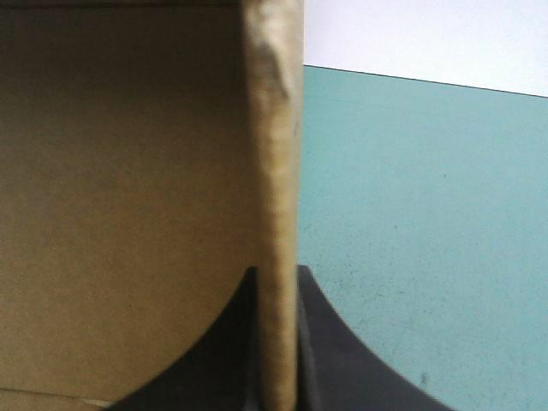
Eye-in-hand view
what is distance of the spot at (356,347) to the camera
[metres]
0.080
Does the spot at (361,328) lie beyond 0.7 metres of the camera? Answer yes or no.
no
How far would I have to move to get from the spot at (396,30) to the spot at (465,96) in a straight line, in metres?
0.126
Give me the range from the camera to the spot at (467,245). [metres]
0.440
If I'm looking through this camera, how far away is the spot at (354,14), in metres?
0.573
Depth estimate for the spot at (329,196), please. [metres]
0.478
